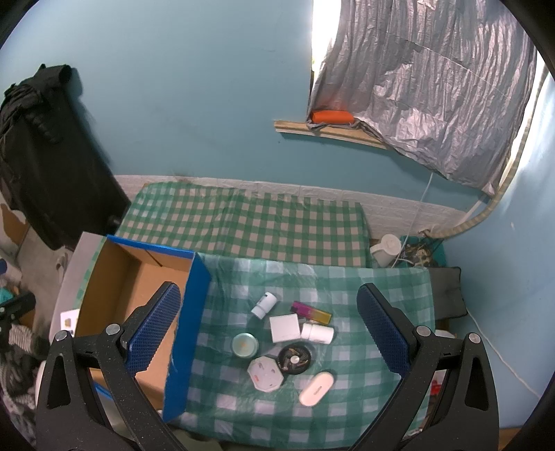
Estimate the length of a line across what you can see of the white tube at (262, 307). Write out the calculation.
Real span ≈ 5.1 cm
Edge pixels: (256, 316), (273, 294)
Span in pixels = √((273 - 256)² + (316 - 294)²) = 28 px
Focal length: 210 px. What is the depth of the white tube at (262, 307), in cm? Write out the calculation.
Depth = focal length · real span / span in pixels = 210 · 5.1 / 28 = 38.2 cm
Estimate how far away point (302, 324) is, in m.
0.370
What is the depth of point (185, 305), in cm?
30.2
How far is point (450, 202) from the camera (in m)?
0.822
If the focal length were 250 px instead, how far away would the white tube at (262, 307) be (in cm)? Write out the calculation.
Depth = focal length · real span / span in pixels = 250 · 5.1 / 28 = 45.5 cm
